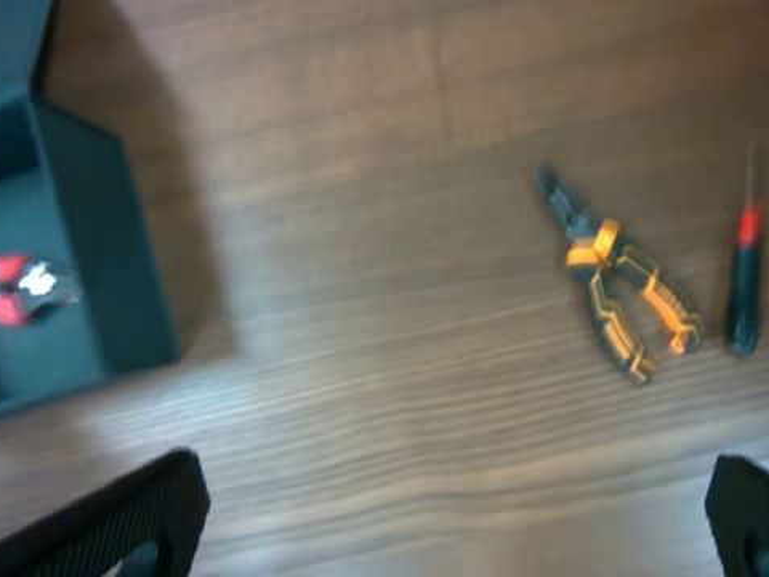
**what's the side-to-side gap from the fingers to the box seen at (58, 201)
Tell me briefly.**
Around 24.0 cm to the left.

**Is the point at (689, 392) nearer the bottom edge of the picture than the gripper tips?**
No.

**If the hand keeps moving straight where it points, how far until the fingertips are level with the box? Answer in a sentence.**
It's 22.7 cm.

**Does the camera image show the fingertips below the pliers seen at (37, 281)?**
Yes.

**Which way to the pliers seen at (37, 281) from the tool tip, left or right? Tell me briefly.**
My answer: left.

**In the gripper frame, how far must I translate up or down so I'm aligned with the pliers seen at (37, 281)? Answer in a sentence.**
Move the gripper 7.9 cm down.

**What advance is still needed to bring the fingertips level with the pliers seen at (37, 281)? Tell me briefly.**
26.6 cm from the fingertips.

